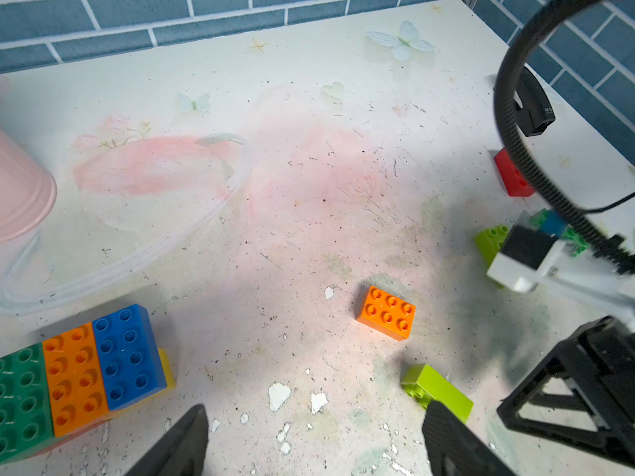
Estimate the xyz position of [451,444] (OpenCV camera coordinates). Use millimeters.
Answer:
(37, 54, 71)

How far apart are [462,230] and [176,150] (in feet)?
1.158

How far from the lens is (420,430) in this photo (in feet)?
0.743

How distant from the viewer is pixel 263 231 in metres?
0.290

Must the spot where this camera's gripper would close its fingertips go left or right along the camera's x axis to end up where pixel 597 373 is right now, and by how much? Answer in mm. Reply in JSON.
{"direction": "right", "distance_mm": 166}

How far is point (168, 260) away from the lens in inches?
10.34

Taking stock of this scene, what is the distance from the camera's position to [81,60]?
1.252 feet

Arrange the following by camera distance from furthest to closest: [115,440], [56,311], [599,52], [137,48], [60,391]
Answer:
1. [599,52]
2. [137,48]
3. [56,311]
4. [115,440]
5. [60,391]

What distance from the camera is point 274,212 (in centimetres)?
30.2

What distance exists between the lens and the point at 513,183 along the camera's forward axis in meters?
0.354

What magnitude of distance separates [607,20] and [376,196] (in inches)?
19.68

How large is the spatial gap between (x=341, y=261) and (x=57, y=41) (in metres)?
0.459

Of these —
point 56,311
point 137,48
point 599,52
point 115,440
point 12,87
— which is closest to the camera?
point 115,440

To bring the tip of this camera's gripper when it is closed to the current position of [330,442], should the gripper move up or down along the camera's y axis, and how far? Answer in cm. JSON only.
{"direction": "down", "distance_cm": 10.5}

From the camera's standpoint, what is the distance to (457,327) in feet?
0.891

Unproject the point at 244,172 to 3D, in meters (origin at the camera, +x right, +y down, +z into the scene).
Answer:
(-0.087, -0.071, 0.320)

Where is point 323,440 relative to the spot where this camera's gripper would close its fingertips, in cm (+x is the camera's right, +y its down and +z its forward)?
(0.5, 10.3, 12.2)

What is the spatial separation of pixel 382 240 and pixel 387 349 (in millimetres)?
110

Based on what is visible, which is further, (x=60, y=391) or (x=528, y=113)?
(x=528, y=113)

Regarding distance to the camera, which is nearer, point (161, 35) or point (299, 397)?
point (299, 397)

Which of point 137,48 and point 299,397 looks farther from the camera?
point 137,48

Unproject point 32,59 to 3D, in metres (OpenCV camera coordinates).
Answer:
(-0.374, -0.220, 0.364)

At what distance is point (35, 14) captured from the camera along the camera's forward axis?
0.339m

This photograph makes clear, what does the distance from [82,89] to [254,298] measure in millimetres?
334

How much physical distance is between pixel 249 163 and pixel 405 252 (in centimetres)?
20.7

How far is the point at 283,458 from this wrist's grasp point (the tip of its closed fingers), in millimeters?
161

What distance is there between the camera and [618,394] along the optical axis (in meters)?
0.142
